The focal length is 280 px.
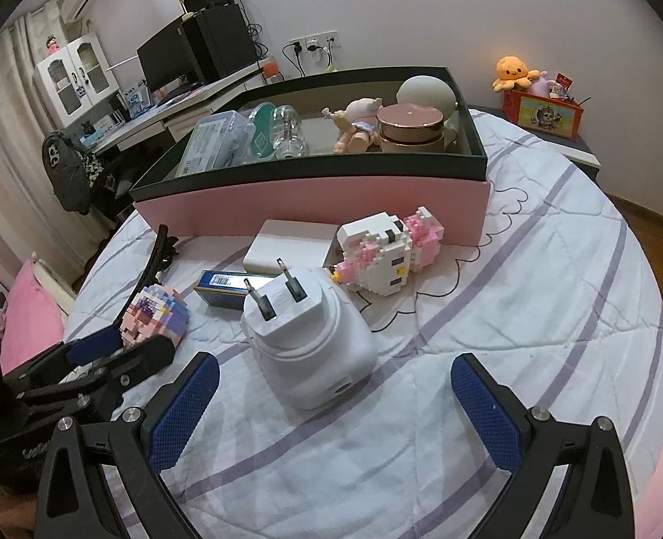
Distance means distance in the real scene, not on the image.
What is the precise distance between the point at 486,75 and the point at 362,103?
1117mm

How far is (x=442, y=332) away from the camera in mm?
121

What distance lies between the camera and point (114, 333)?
0.508 feet

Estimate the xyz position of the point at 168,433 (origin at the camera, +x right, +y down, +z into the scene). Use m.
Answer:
(-0.049, 0.049, 0.062)

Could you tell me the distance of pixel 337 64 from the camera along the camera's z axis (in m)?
1.046

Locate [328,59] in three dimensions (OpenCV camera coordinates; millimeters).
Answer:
(-17, -979, 1028)

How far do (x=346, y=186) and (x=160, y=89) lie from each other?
6.603 ft

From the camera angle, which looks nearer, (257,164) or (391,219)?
(391,219)

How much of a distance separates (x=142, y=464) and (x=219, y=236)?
0.187m

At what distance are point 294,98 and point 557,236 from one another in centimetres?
33.4

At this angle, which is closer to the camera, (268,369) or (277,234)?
(268,369)

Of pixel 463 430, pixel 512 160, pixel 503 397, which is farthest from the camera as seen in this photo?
pixel 512 160

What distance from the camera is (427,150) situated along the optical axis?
0.508ft

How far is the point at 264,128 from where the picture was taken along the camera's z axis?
0.774 feet

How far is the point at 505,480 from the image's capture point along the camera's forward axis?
7.0 cm

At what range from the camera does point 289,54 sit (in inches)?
41.26

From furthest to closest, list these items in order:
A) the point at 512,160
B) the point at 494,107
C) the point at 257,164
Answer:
the point at 494,107, the point at 512,160, the point at 257,164

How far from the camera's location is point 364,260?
4.74 inches

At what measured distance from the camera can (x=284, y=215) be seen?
173 millimetres

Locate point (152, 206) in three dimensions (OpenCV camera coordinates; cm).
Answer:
(-15.5, -5.6, 20.1)

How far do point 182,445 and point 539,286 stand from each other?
177 mm

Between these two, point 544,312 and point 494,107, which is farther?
point 494,107

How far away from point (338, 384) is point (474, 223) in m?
0.108
